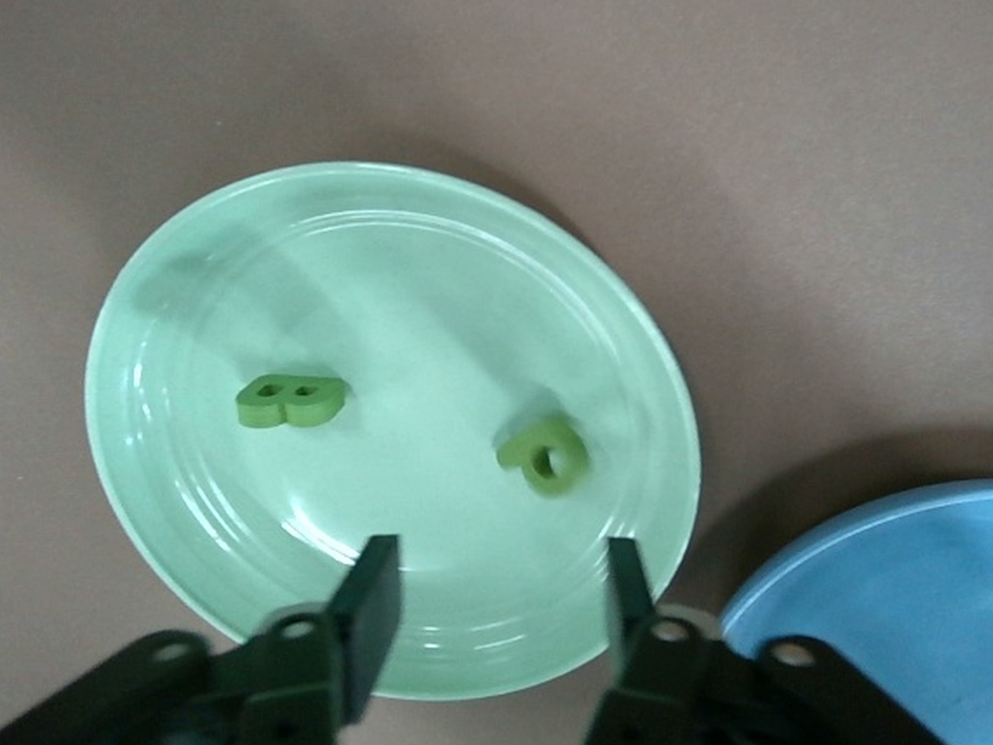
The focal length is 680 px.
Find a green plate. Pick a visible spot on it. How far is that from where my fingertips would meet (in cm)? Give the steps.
Where the fingertips would meet: at (500, 596), depth: about 16.4 cm
Green plate: at (465, 321), depth: about 21.6 cm
Forward = object depth - fingertip depth = 21.6 - 16.4 = 5.2 cm
Right of the fingertips: about -1.5 cm
Down from the fingertips: about -6.9 cm
Straight-line distance = sqrt(forward^2 + right^2 + down^2) = sqrt(5.2^2 + (-1.5)^2 + (-6.9)^2) = 8.8 cm
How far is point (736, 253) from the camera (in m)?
0.21
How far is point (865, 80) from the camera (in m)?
0.18
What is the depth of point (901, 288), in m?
0.20
